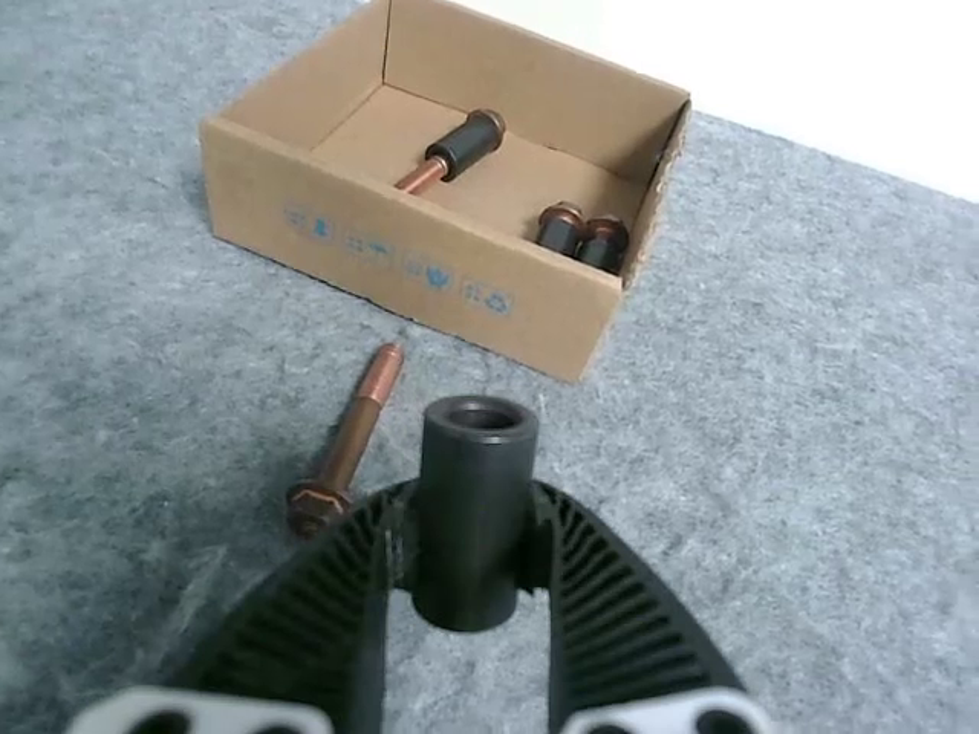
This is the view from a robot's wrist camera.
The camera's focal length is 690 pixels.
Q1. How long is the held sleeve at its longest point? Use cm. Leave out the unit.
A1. 4.1

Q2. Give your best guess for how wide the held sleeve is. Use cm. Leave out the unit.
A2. 2.0

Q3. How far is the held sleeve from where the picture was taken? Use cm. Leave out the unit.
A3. 11.4

